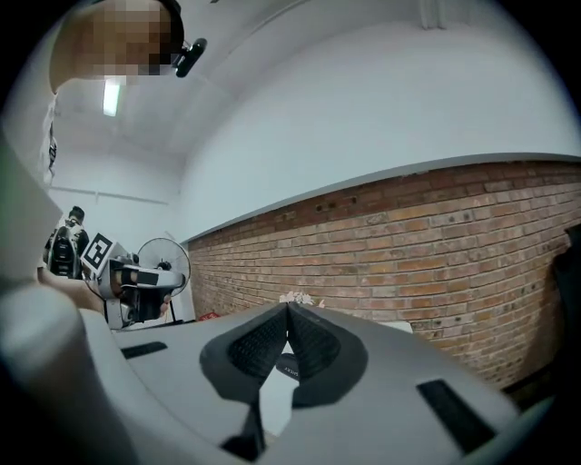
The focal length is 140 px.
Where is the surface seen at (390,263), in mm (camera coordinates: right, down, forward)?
(464, 126, 537)

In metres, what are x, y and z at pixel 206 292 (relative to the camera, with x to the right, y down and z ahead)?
(-1.080, 0.739, 1.560)

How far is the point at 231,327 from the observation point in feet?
0.202

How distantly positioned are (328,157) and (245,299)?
1.182 m

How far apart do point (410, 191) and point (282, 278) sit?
86.3cm

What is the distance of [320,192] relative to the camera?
66.0 cm

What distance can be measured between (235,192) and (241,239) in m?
0.395

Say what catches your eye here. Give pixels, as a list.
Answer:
- case (287,365)

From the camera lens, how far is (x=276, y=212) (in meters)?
0.937

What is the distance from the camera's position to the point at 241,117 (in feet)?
3.587

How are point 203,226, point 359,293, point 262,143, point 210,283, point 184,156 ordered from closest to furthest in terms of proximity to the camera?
point 359,293, point 262,143, point 203,226, point 210,283, point 184,156

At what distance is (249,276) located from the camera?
3.500 ft

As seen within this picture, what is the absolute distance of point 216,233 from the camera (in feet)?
4.659

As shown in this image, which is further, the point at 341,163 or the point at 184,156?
the point at 184,156

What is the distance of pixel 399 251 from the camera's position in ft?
1.697

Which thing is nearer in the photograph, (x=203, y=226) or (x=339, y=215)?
(x=339, y=215)

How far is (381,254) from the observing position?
0.563 meters

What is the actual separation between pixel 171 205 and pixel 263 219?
2176 millimetres
